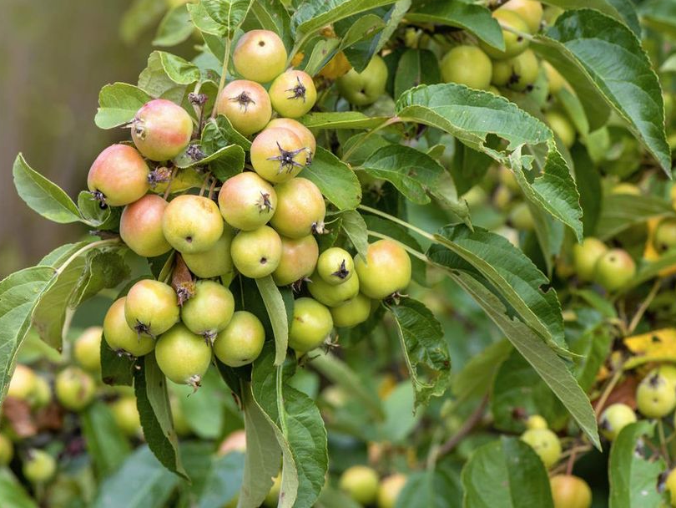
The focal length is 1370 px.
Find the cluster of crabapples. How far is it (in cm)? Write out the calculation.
Position in the image: (235, 226)
Edge pixels: (232, 363), (241, 36)
Size in pixels = sqrt((241 - 232)**2 + (363 - 36)**2) = 327 px
Real size ~ 14.4 cm
Depth = focal length * real size / size in pixels = 1370 * 14.4 / 327 = 60.3 cm
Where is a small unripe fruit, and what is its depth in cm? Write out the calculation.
Position in the image: (118, 175)
Edge pixels: (98, 199), (138, 152)
Size in pixels = sqrt((138 - 98)**2 + (199 - 152)**2) = 62 px
Real size ~ 2.7 cm
Depth = focal length * real size / size in pixels = 1370 * 2.7 / 62 = 59.7 cm
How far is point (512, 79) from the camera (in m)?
0.698
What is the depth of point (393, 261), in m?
0.626
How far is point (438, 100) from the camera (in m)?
0.613
